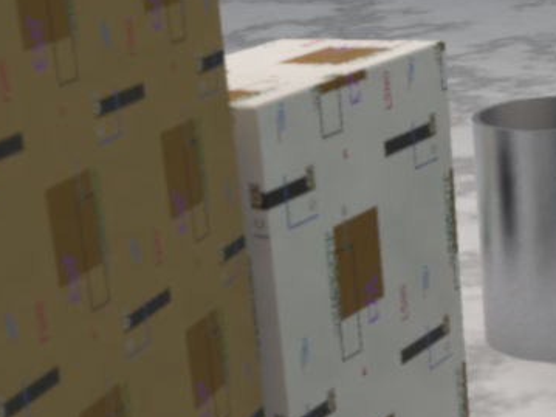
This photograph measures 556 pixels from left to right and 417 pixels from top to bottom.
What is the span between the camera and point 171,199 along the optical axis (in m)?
0.331

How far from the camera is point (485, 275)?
627mm

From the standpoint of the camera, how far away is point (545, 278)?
0.598m

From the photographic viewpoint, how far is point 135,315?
12.46 inches

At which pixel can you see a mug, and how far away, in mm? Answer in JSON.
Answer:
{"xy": [538, 233], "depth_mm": 594}

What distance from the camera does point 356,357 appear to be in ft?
1.340

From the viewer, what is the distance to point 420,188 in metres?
0.430
